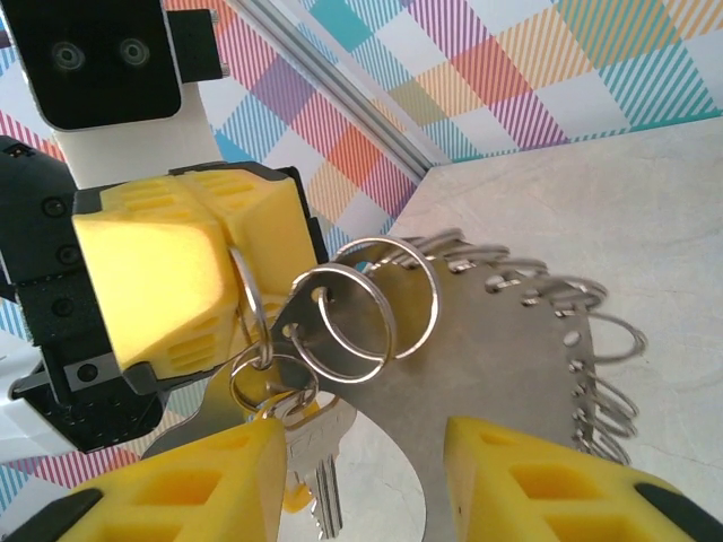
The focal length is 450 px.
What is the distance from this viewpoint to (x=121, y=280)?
8.6cm

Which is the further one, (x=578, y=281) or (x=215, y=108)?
(x=215, y=108)

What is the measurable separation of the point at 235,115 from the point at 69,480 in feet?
2.130

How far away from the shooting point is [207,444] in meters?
0.078

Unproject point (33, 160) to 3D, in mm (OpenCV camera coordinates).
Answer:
(-143, -49, 194)

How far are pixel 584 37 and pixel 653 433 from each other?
0.389 metres

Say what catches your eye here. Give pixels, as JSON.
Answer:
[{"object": "small key", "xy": [322, 475]}]

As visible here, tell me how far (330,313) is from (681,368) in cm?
33.7

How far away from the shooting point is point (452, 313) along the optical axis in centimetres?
10.1

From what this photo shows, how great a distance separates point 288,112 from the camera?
0.788m

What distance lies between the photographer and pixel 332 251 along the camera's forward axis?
33.58 inches

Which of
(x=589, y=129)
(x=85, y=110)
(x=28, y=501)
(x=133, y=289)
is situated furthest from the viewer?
(x=28, y=501)

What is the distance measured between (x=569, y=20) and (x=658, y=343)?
0.333 metres

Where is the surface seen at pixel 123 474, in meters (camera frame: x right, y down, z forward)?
(-0.036, 0.031, 0.068)

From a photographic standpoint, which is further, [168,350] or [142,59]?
[142,59]

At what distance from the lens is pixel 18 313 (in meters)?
0.651

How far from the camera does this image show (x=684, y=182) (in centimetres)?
41.1

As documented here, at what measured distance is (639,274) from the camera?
15.34 inches
